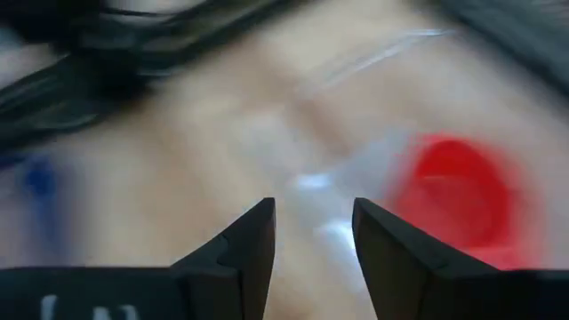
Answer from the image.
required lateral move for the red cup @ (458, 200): right
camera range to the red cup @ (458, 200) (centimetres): 24.8
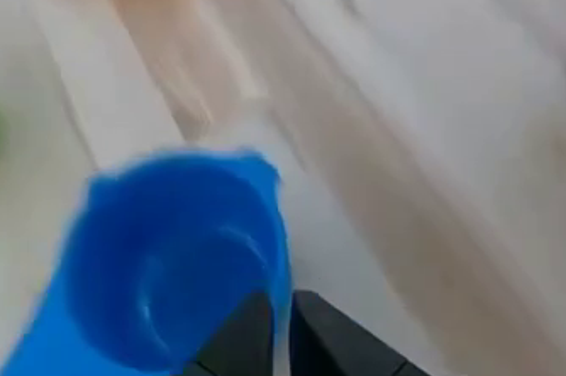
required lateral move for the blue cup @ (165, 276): left
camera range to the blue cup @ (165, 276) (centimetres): 21.6
